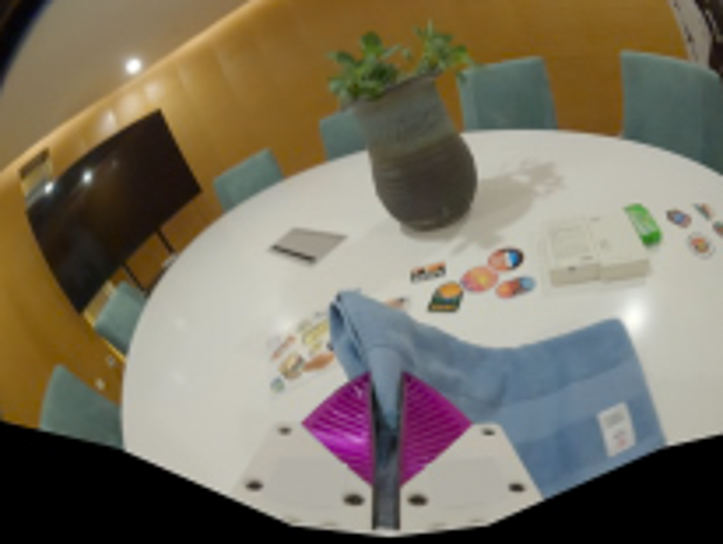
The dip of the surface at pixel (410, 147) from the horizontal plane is 81 deg.
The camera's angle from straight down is 59 deg.
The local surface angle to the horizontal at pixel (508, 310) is 0 deg.
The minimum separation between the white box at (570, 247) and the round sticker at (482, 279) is 8 centimetres.
